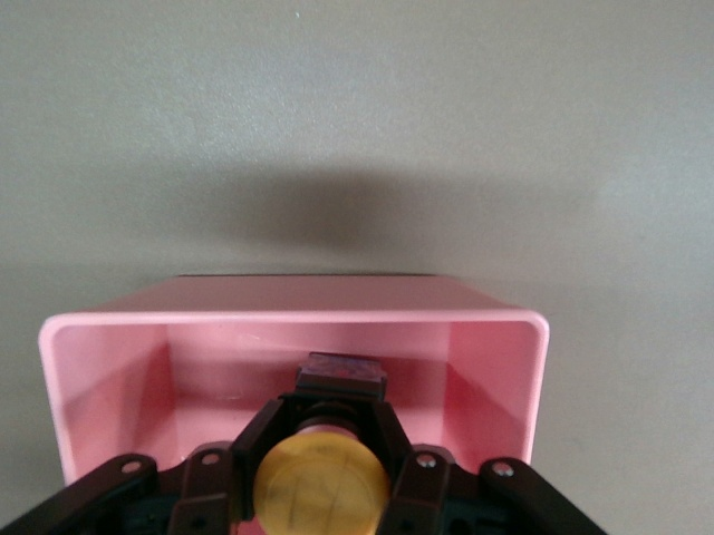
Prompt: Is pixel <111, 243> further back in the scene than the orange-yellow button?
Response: Yes

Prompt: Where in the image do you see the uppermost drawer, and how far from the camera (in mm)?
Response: This photo doesn't show any uppermost drawer.

